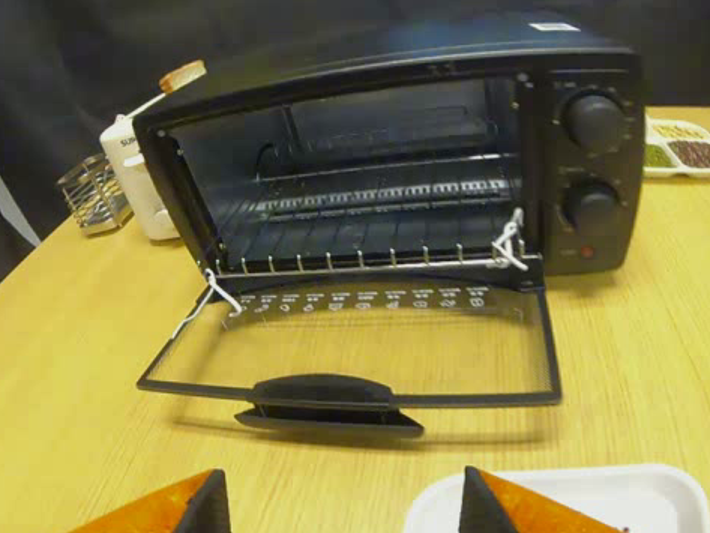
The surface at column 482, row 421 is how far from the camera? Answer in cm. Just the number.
26

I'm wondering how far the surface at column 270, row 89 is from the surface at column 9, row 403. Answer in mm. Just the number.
397

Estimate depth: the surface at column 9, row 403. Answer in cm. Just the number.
37

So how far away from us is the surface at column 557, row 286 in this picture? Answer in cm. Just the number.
34

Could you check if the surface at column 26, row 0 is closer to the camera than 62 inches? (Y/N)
Y.

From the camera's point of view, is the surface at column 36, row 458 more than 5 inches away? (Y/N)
Y.

